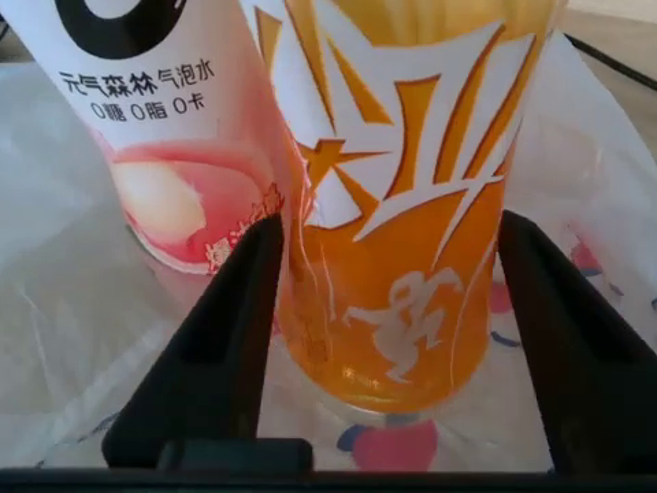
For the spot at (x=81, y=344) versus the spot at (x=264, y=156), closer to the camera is the spot at (x=264, y=156).
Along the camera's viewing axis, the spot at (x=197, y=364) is 82 millimetres out.
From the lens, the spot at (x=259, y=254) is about 112 millimetres away.
